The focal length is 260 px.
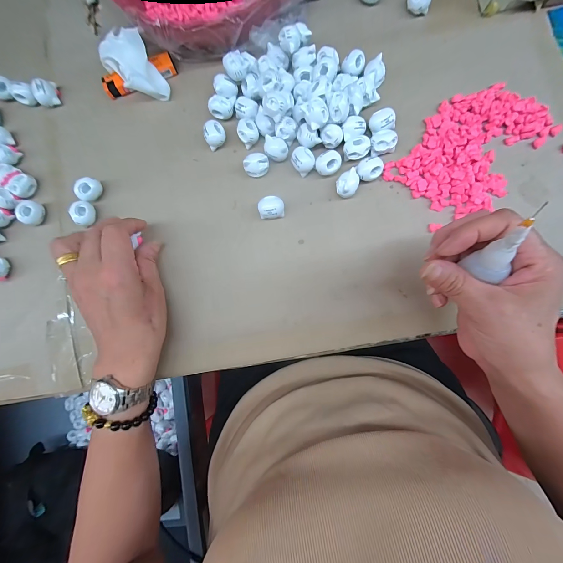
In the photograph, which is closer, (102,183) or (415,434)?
(415,434)

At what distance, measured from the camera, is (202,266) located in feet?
0.898

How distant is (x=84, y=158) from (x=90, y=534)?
0.377 meters

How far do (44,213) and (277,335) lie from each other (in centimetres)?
29.0

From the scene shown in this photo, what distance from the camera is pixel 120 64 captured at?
0.905 ft

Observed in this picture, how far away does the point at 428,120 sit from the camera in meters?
0.268

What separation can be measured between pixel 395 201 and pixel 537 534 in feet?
0.895

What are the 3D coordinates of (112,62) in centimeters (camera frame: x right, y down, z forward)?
(-17.7, -22.9, 27.4)

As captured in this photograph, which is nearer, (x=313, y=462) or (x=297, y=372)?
(x=313, y=462)

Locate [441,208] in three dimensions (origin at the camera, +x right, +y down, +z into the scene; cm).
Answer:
(16.0, -7.3, 26.2)

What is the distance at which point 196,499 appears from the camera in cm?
39.2

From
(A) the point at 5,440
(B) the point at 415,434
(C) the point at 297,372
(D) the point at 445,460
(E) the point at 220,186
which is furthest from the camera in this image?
(A) the point at 5,440

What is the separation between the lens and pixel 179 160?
0.291m

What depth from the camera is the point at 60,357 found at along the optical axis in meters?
0.280

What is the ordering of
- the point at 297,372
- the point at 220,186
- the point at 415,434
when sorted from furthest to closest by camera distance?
1. the point at 297,372
2. the point at 220,186
3. the point at 415,434

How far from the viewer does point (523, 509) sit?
18.7cm

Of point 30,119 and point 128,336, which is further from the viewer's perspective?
point 30,119

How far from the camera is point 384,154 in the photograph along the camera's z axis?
10.72 inches

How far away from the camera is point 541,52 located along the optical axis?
0.274 metres

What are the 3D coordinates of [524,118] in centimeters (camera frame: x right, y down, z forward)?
(24.0, -16.2, 25.9)

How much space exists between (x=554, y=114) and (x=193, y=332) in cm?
42.8

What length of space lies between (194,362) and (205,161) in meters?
0.217

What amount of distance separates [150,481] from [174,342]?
139 mm
